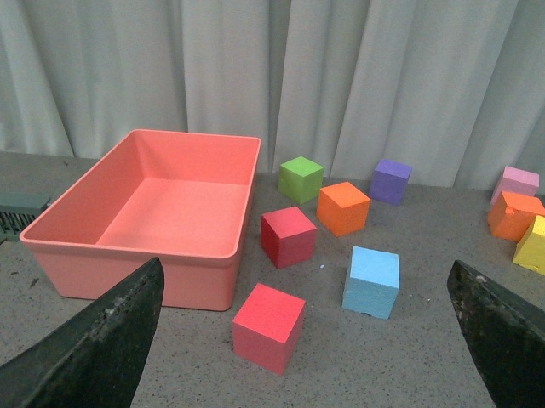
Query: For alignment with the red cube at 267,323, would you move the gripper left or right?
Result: left
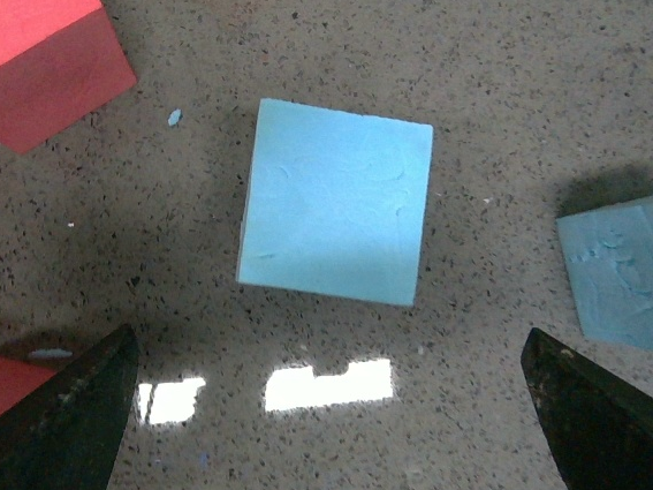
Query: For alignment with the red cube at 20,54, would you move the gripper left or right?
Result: left
